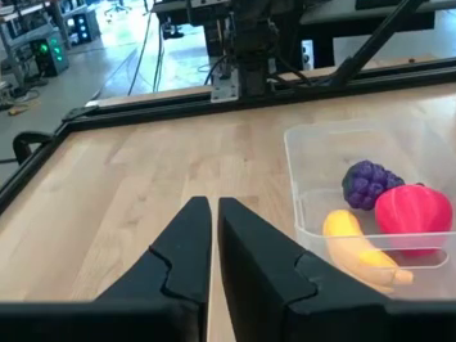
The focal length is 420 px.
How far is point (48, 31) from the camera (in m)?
4.853
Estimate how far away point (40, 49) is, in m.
4.835
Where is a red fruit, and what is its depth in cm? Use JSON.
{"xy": [412, 207], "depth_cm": 34.0}
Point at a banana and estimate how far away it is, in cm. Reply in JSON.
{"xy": [359, 257], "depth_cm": 30.1}
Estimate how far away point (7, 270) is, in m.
0.451
